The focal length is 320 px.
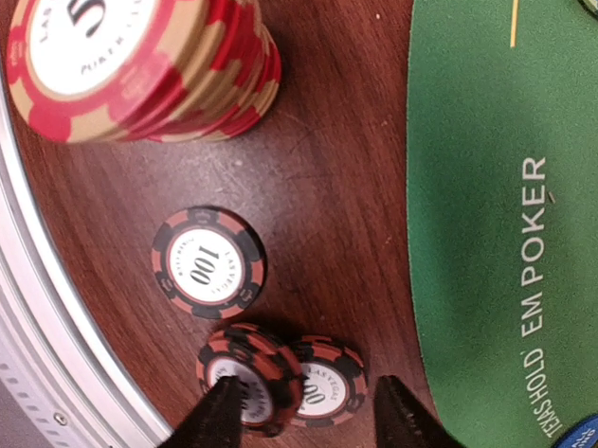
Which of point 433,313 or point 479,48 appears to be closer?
point 479,48

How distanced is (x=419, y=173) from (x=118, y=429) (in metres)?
0.190

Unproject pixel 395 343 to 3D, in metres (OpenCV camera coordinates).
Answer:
(0.035, 0.044, 0.108)

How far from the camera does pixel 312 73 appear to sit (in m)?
0.089

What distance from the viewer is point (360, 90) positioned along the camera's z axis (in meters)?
0.089

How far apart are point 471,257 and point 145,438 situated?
6.96 inches

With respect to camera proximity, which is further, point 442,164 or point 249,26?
point 442,164

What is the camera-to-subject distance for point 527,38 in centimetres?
7.7

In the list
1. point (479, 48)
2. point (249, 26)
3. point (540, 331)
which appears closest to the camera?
point (249, 26)

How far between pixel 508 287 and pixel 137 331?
0.144 metres

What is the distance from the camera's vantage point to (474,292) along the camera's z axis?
10.0cm

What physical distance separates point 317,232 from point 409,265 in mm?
32

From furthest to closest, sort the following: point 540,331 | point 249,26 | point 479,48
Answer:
point 540,331 > point 479,48 > point 249,26

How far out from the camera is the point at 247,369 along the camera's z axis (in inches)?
3.42

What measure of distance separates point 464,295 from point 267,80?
0.306 feet

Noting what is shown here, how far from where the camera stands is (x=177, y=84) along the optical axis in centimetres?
3.7

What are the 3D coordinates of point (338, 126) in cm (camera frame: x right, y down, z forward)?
(1.2, -2.9, 9.2)

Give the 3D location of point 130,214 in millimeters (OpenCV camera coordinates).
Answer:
(-60, -3, 103)

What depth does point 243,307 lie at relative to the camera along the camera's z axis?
0.105 meters

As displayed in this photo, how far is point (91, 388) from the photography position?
0.125 metres

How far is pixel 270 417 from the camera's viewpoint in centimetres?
8.6

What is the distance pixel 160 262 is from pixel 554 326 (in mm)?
159
